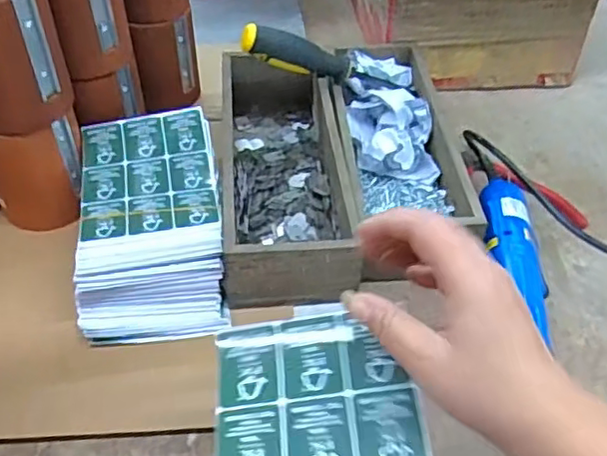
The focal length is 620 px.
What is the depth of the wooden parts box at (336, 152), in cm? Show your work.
Edge pixels: (223, 212), (483, 212)
Actual size across the line of sight ~ 24.0 cm
Size in the image = 483 - 223 = 260 px
Depth = focal length * actual size / size in the image = 620 * 24.0 / 260 = 57.2 cm
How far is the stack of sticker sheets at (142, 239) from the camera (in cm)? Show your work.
Edge pixels: (135, 116), (156, 342)
Actual size across the line of sight ~ 18.2 cm
Size in the image = sqrt((156 - 135)**2 + (342 - 116)**2) = 227 px
Depth = focal length * actual size / size in the image = 620 * 18.2 / 227 = 49.7 cm
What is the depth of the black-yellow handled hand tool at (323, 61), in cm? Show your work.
Edge pixels: (240, 38), (412, 88)
Actual size across the line of sight ~ 17.4 cm
Size in the image = sqrt((412 - 240)**2 + (88 - 38)**2) = 179 px
Depth = focal length * actual size / size in the image = 620 * 17.4 / 179 = 60.3 cm
